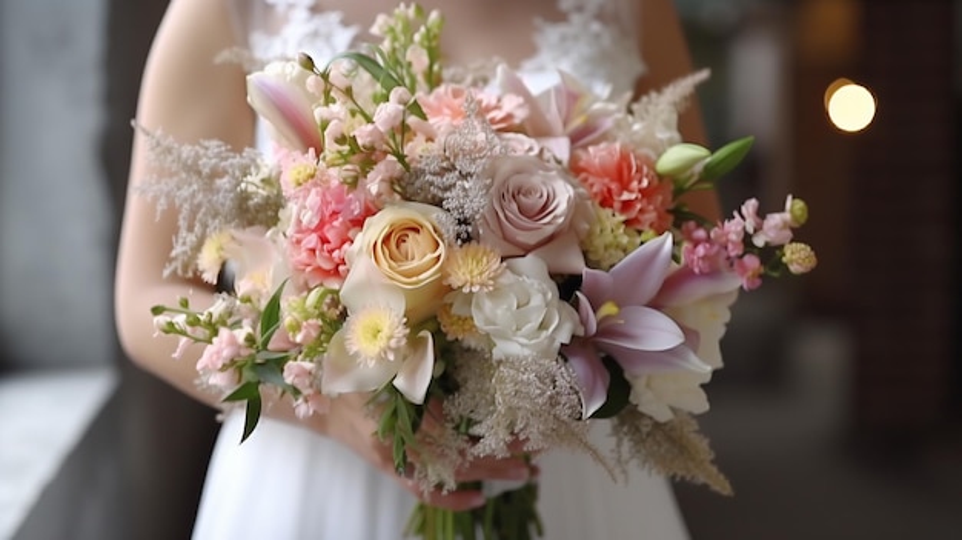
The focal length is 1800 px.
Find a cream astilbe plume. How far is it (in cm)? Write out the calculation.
Position in the image: (208, 191)
Edges: (148, 177), (278, 210)
Size in the image = √((278 - 148)² + (210 - 177)²) = 134 px
Physical size ≈ 7.8 cm
Distance from the camera = focal length · physical size / size in the image = 1800 · 7.8 / 134 = 104.8 cm
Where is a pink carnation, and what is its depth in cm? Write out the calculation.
Position in the image: (325, 233)
Edges: (308, 286), (338, 183)
Size in the image = √((338 - 308)² + (286 - 183)²) = 107 px
Physical size ≈ 6.1 cm
Distance from the camera = focal length · physical size / size in the image = 1800 · 6.1 / 107 = 102.6 cm
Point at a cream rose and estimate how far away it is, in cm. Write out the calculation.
Position in the image: (406, 254)
Edges: (386, 206), (431, 313)
Size in the image = √((431 - 386)² + (313 - 206)²) = 116 px
Physical size ≈ 6.4 cm
Distance from the camera = focal length · physical size / size in the image = 1800 · 6.4 / 116 = 99.3 cm
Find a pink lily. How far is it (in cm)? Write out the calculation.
Position in the image: (627, 323)
Edges: (587, 416), (663, 234)
Size in the image = √((663 - 587)² + (416 - 234)²) = 197 px
Physical size ≈ 11.4 cm
Distance from the camera = focal length · physical size / size in the image = 1800 · 11.4 / 197 = 104.2 cm
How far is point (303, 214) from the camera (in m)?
1.021
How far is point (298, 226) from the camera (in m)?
1.031
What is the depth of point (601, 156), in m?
1.088
